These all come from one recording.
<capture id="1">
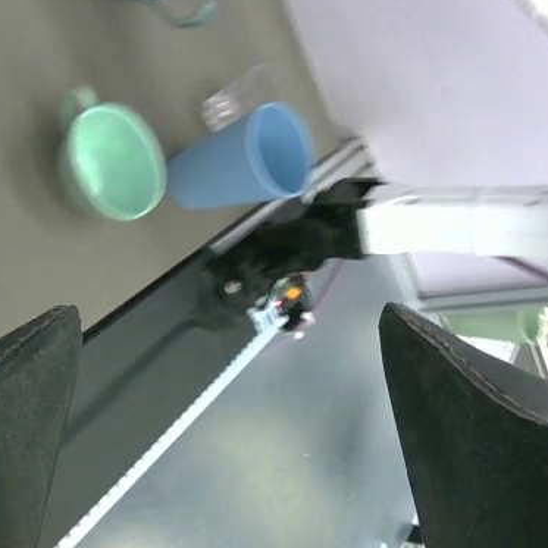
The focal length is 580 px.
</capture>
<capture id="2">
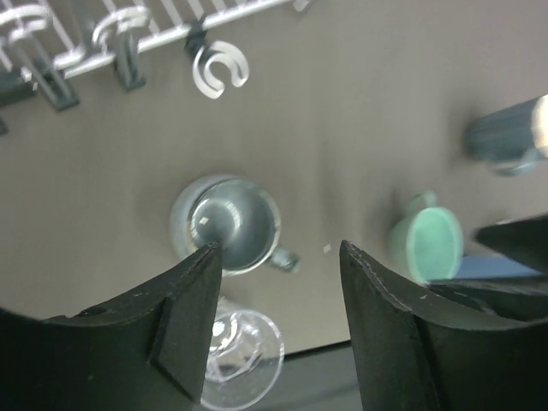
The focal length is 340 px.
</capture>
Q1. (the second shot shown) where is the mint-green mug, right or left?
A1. right

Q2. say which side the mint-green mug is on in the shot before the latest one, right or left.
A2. left

